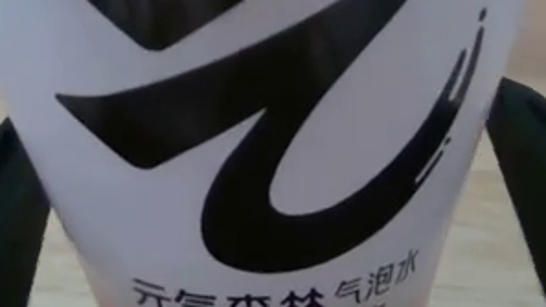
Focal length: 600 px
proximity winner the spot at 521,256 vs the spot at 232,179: spot at 232,179
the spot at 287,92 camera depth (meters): 0.062
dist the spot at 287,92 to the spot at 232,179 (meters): 0.013
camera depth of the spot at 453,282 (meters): 0.223
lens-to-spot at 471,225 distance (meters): 0.245
